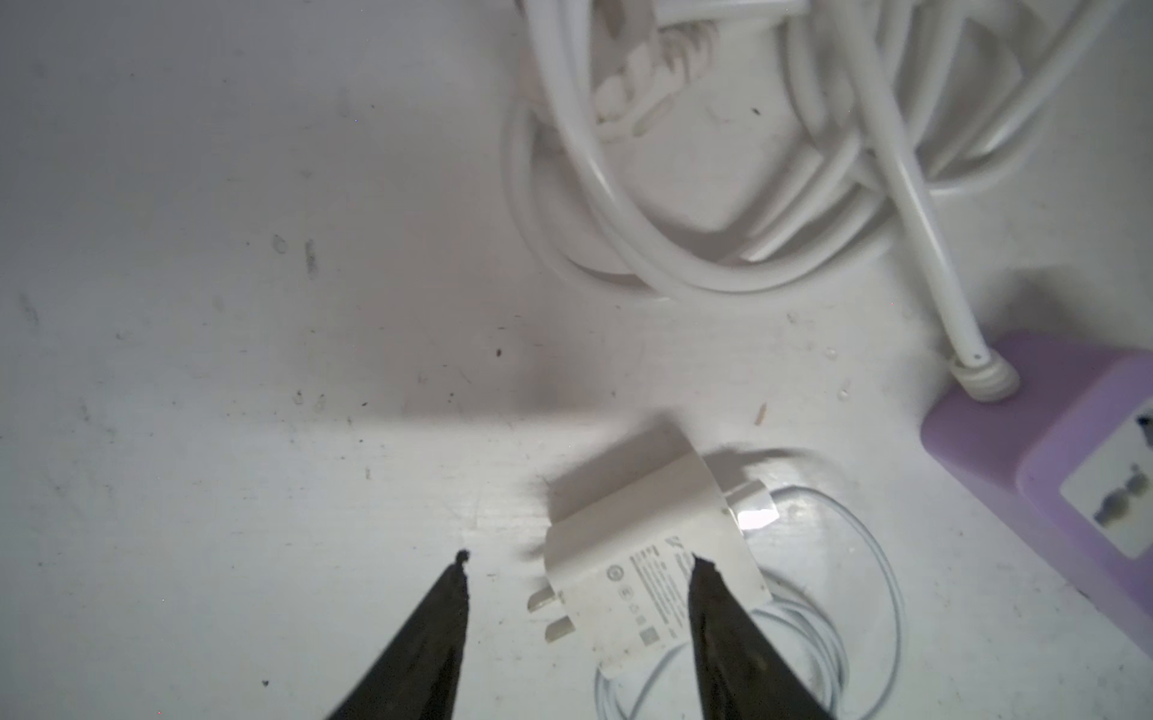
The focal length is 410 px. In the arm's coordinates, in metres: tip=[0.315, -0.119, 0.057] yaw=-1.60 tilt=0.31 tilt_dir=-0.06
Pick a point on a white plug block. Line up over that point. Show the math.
White plug block: at (618, 551)
Where the gripper would land: (568, 479)
Error right in the image ≈ 0.014 m
Error up in the image ≈ -0.011 m
Image right, in the arm's axes = (cos(yaw), sin(yaw)) = (cos(-1.60), sin(-1.60)) = (-0.029, -1.000)
Image up, in the arm's axes = (-sin(yaw), cos(yaw)) = (1.000, -0.029)
Move = error right · image right + error up · image up = 0.014 · (-0.029, -1.000) + (-0.011) · (1.000, -0.029) = (-0.011, -0.014) m
Goal = tip + move = (0.315, -0.119) + (-0.011, -0.014) = (0.304, -0.133) m
Length of the move = √((-0.011)² + (-0.014)²) = 0.018 m
Lined up before moving (within 0.02 m)? 0.018 < 0.02, so yes
